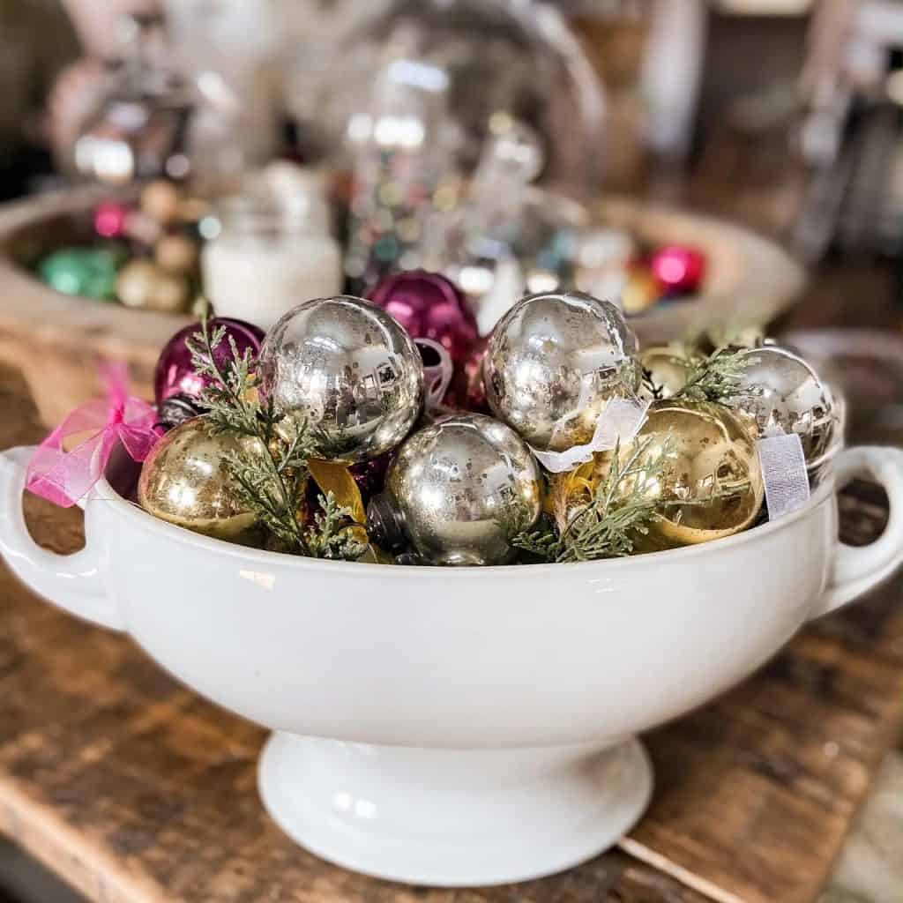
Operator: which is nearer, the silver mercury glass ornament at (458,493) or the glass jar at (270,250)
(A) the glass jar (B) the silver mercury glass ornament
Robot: B
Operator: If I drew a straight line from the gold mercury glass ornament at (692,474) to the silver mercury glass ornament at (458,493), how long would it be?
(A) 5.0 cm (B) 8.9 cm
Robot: B
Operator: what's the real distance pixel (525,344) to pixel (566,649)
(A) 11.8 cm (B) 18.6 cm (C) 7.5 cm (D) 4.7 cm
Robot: A
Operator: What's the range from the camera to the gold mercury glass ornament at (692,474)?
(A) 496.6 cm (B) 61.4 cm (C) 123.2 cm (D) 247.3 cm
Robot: B
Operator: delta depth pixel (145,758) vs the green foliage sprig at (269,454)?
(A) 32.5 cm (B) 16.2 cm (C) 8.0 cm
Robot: B
